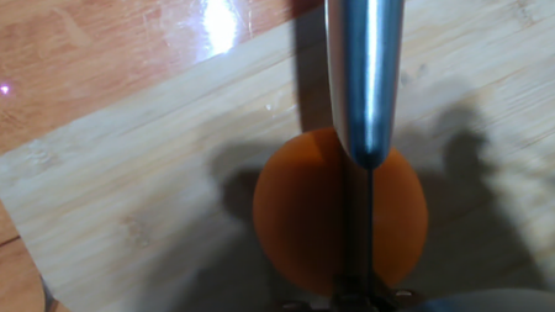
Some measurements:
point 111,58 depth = 29.3 centimeters
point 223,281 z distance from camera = 29.3 centimeters
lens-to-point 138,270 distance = 28.8 centimeters
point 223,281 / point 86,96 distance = 12.2 centimeters
